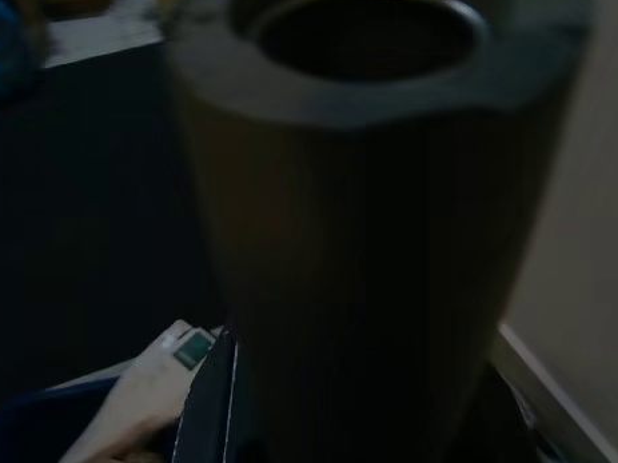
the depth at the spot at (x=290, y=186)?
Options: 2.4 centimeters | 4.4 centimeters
4.4 centimeters
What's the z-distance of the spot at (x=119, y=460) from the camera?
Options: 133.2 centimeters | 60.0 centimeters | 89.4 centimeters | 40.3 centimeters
60.0 centimeters
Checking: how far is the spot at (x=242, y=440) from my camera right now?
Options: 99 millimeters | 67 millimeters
67 millimeters
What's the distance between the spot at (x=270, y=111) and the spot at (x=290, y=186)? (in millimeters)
6 millimeters.
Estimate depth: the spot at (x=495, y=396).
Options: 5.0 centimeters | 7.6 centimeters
7.6 centimeters
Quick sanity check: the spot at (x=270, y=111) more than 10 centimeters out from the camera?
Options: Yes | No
No
